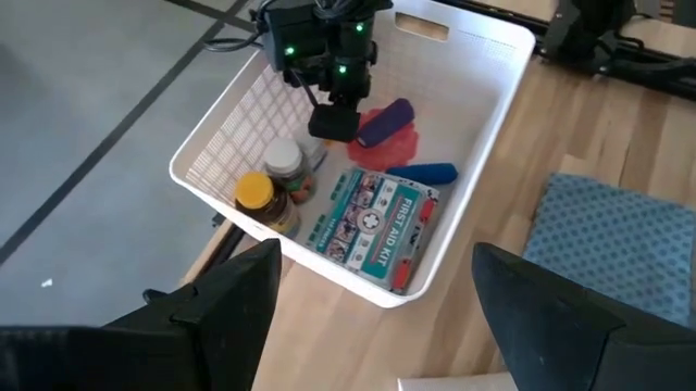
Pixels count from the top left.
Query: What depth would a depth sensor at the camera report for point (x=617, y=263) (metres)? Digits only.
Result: 0.48
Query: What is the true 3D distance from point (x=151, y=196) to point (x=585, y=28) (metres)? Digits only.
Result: 1.70
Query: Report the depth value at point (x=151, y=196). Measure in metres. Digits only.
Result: 1.63
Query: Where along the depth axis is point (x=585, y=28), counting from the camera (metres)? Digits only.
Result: 0.65
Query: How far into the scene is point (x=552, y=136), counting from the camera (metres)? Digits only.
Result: 0.61
